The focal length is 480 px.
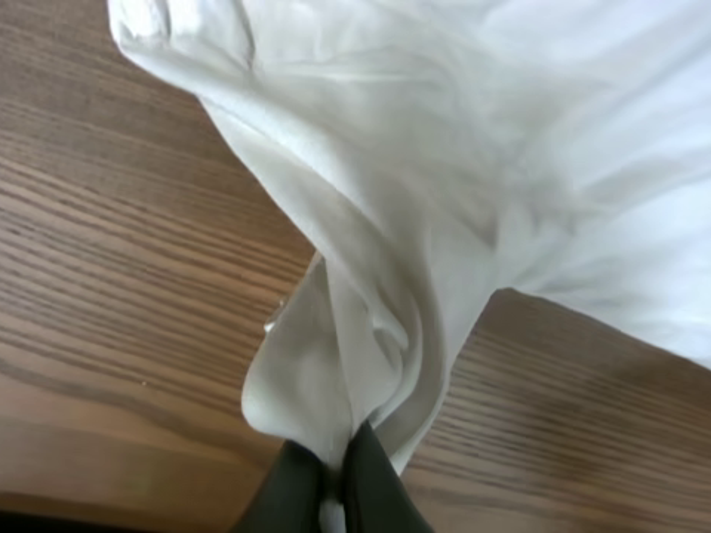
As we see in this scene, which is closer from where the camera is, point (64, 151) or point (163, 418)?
point (64, 151)

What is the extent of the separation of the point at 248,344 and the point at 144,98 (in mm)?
133

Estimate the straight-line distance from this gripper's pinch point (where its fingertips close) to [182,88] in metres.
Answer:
0.15

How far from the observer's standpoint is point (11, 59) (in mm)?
179

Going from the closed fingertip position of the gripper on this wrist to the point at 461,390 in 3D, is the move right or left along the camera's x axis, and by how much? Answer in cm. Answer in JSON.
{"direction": "right", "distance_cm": 7.0}

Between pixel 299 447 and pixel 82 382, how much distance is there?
0.23 m

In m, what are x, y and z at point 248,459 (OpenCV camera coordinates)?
(-0.069, 0.123, 0.302)

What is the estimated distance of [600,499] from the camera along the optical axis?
38.3 cm

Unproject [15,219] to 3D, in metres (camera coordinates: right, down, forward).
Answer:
(-0.152, -0.021, 0.208)

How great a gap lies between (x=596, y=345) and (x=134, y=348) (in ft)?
0.89

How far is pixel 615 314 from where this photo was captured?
28.6cm

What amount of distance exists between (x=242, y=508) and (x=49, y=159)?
252mm

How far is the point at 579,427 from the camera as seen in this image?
33.6 centimetres

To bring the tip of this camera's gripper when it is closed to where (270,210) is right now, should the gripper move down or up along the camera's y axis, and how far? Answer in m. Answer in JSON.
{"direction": "up", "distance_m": 0.060}

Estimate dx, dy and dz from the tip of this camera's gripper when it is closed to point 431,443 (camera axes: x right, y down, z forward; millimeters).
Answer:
(55, 84, 225)

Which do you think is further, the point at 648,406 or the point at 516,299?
the point at 648,406

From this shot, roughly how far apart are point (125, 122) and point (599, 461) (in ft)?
1.24

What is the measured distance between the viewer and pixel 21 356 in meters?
0.24

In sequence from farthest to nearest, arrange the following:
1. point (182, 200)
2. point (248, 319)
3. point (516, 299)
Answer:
point (516, 299) → point (248, 319) → point (182, 200)

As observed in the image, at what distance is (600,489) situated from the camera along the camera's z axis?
376mm

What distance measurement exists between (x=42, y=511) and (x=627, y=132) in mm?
403

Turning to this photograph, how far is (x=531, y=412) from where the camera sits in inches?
12.63

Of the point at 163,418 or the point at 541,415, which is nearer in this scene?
the point at 163,418

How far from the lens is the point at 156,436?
0.28 metres

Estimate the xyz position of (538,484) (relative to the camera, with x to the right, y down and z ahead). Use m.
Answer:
(0.136, 0.163, 0.361)

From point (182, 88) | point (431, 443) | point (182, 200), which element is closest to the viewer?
point (182, 88)

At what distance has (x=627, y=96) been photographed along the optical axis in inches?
8.82
